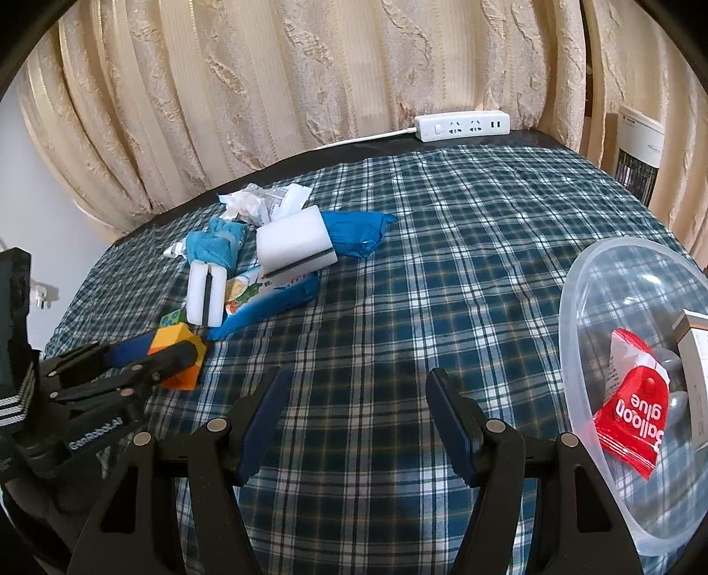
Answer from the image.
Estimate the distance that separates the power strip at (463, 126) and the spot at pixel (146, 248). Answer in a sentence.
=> The segment joining the power strip at (463, 126) and the spot at pixel (146, 248) has a length of 62.8 cm.
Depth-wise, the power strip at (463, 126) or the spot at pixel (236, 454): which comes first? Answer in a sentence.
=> The power strip at (463, 126) and the spot at pixel (236, 454) differ in depth, and the closer of them is the spot at pixel (236, 454).
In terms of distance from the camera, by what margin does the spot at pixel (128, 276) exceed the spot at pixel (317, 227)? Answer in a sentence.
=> From the viewpoint, the spot at pixel (128, 276) is farther than the spot at pixel (317, 227) by approximately 17.7 cm.
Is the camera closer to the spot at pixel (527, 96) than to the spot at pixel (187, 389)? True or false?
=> false
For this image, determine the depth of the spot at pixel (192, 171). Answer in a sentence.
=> Measured from the camera, the spot at pixel (192, 171) is 45.2 cm away.
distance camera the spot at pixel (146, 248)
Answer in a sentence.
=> Along the camera's viewing axis, the spot at pixel (146, 248) is 40.7 cm out.
